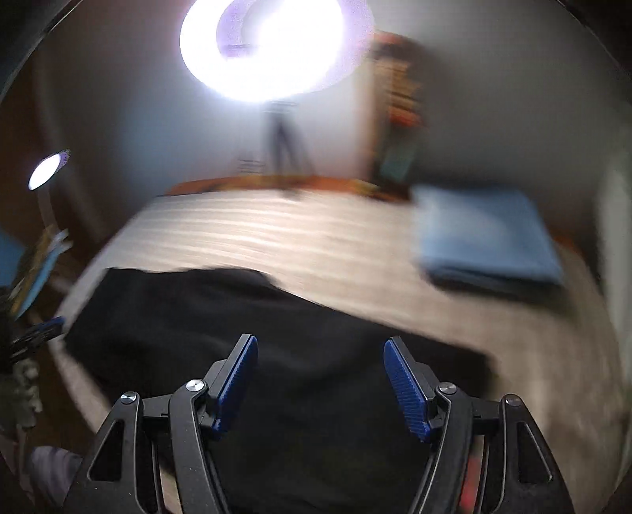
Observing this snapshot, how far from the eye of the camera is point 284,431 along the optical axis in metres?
0.190

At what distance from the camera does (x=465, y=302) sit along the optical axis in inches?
10.24

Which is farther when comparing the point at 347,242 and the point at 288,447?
the point at 347,242

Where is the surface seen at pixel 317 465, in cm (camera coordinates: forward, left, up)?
(16.6, 0.1, -16.1)

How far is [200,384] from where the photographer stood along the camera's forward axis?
0.242 feet

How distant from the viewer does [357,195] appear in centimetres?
43.4

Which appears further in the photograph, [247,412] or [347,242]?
[347,242]

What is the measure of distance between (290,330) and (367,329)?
0.262ft

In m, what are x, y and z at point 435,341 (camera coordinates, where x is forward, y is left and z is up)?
(0.229, -0.120, -0.067)

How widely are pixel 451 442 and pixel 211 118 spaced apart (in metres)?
0.643

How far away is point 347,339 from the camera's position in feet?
0.792

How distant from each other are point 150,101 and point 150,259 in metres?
0.487

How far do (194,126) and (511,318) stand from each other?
2.407 ft

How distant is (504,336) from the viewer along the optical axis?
22.1 centimetres

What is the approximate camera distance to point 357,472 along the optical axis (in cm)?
15.9

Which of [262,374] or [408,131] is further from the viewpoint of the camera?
[408,131]

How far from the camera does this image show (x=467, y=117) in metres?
0.311

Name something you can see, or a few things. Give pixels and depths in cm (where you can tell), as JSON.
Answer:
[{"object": "checked beige blanket", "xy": [300, 237], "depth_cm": 36.5}, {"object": "folded blue cloth", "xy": [486, 241], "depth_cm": 28.3}, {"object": "blurred shelf", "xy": [399, 119], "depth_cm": 31.9}, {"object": "glaring ring light", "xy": [277, 44]}, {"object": "small lamp", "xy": [46, 174]}]
